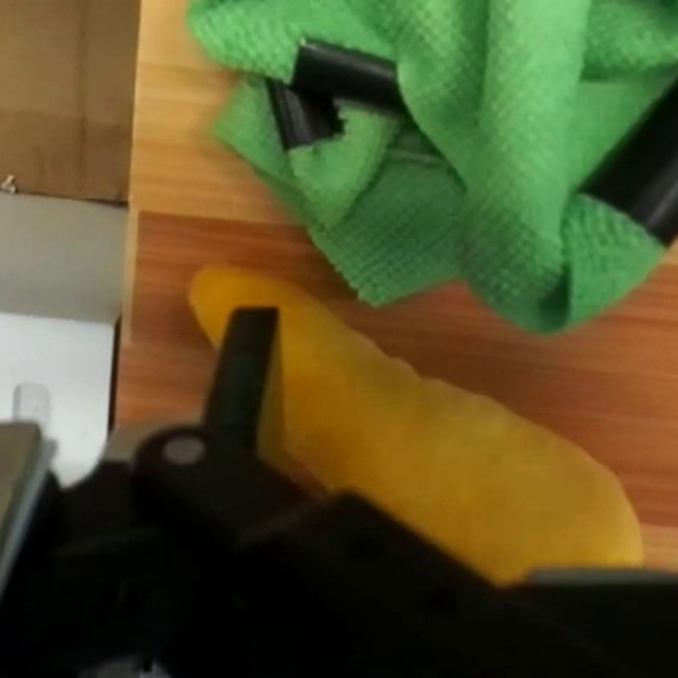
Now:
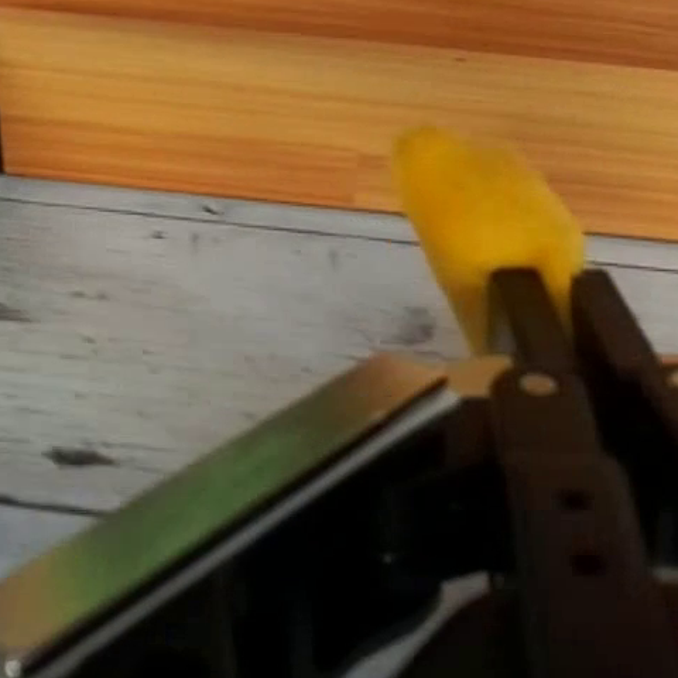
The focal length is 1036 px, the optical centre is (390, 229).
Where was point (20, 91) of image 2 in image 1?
hidden
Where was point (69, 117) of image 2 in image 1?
hidden
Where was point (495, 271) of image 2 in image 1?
out of view
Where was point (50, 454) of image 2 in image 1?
out of view
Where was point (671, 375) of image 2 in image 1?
on the gripper
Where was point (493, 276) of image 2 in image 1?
out of view
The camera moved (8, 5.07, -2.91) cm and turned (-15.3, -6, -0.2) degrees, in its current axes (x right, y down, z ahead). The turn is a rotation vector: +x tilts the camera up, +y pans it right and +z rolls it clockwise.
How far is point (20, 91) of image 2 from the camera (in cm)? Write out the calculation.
In image 1: hidden, so can't triangulate
Depth by eye ≈ 28.2 cm
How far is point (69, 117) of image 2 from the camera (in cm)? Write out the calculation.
In image 1: hidden, so can't triangulate
Depth by eye ≈ 28.5 cm
